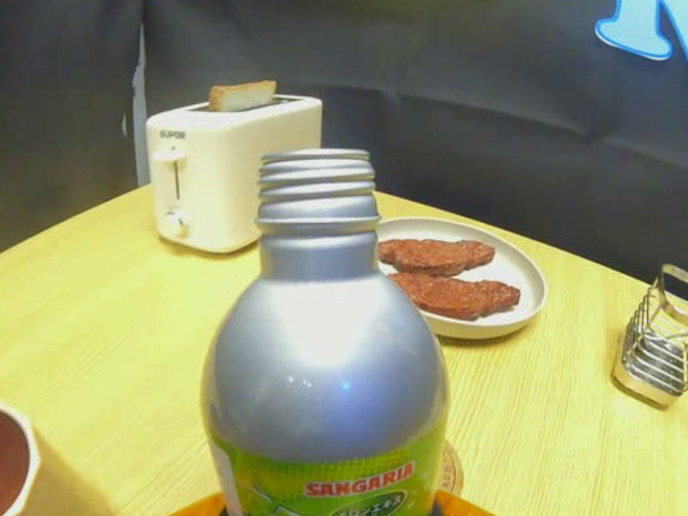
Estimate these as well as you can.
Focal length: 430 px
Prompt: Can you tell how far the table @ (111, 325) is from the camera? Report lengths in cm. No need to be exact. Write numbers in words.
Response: thirty-five centimetres

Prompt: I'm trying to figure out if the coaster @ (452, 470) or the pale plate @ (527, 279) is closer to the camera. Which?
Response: the coaster

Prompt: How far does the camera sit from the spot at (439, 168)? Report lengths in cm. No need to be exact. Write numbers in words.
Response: sixty-seven centimetres

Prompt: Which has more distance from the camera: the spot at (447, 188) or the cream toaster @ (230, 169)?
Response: the spot at (447, 188)

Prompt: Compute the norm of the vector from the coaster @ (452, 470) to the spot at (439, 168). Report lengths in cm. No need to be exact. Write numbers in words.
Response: fifty-five centimetres

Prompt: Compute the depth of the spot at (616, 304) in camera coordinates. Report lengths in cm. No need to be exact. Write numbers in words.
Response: forty-one centimetres

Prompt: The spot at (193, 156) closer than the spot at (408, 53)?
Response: yes

